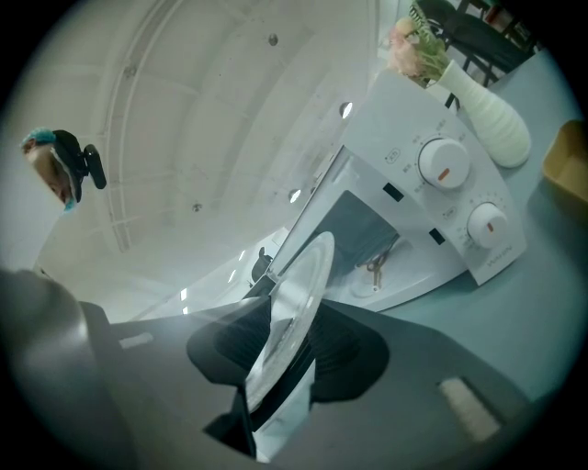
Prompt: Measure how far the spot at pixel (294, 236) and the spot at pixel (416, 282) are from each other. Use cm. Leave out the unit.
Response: 20.9

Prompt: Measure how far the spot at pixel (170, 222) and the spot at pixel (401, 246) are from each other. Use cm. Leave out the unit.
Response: 328.1

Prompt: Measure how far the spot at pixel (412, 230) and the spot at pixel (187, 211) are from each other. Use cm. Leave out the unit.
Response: 325.1

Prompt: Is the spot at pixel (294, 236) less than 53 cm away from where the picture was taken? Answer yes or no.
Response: Yes

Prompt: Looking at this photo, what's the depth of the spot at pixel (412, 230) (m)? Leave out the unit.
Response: 0.134

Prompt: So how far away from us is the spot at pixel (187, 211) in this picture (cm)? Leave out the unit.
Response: 243.1

